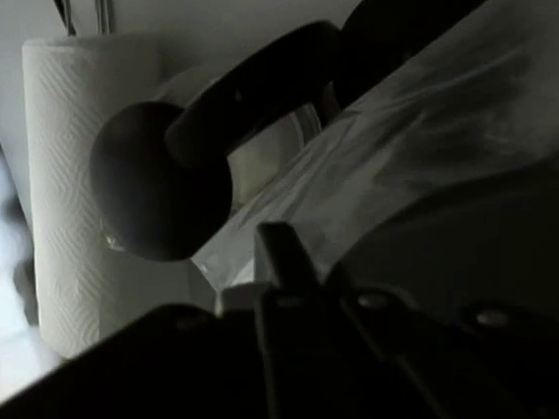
### How far off is the surface at x=407, y=221 from the surface at x=538, y=165? Give it in millimeters. Digits only.
74

### Estimate the camera's range to the surface at x=20, y=112. Give it in millimeters. Digits only.
754

### How far is it from the surface at x=508, y=218 over to the surface at x=117, y=235? Give it in millimeters. Digits only.
261

### Is the surface at x=117, y=235 farther from the camera than the surface at x=508, y=218, or is it the other way around?
surface at x=117, y=235

